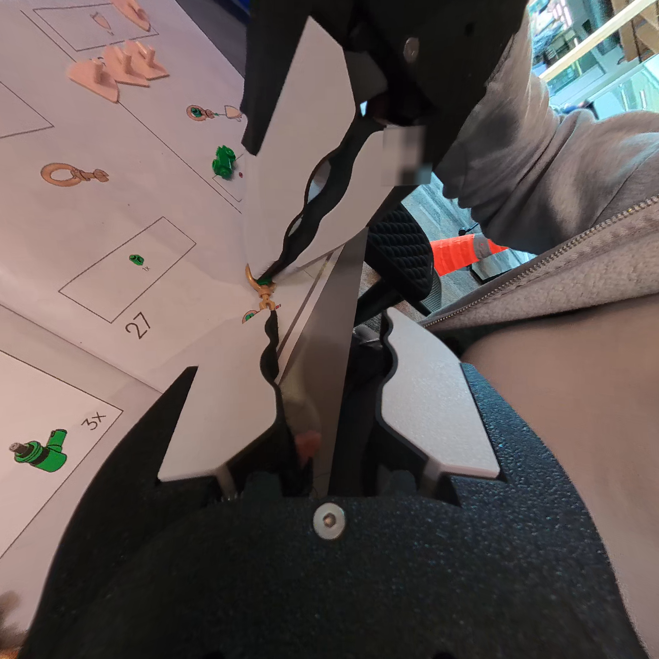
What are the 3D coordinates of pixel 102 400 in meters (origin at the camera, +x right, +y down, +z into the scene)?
(-0.077, 0.024, 0.094)

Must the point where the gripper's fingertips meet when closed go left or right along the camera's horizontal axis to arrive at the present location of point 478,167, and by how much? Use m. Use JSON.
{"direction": "right", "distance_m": 0.130}

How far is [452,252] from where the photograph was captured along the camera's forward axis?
1.26m

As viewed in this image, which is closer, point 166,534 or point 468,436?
point 166,534

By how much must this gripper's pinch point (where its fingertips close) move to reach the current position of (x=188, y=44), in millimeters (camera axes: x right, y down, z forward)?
(-85, -163, 22)

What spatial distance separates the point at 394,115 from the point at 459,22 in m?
0.03

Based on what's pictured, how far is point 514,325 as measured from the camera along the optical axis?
216 mm

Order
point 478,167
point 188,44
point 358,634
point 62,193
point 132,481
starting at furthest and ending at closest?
point 478,167 > point 188,44 > point 62,193 > point 132,481 > point 358,634

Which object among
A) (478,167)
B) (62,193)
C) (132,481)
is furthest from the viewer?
(478,167)

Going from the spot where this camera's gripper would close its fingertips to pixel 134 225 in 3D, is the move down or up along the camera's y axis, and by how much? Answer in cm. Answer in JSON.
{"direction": "up", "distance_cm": 3.5}

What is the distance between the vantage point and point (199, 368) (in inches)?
3.60

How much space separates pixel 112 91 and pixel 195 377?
143mm

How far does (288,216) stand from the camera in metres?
0.12

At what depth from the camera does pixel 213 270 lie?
0.443 ft

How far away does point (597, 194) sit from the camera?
0.22 metres

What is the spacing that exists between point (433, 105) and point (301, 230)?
74mm

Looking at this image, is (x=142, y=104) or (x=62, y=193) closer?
(x=62, y=193)

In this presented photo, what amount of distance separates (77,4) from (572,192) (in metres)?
0.33

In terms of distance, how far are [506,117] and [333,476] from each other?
32.1 centimetres

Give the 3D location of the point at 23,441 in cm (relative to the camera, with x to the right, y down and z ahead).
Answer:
(-8.9, 3.3, 8.0)

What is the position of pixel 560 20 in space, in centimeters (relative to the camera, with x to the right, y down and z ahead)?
(282.1, -377.2, 337.5)

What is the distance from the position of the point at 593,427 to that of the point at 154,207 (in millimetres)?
242

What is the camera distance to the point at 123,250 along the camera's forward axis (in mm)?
112

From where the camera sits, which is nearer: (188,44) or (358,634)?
(358,634)

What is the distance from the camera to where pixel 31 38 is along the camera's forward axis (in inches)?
4.43

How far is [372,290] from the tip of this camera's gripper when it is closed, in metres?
0.32

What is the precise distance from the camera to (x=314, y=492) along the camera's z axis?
0.14 meters
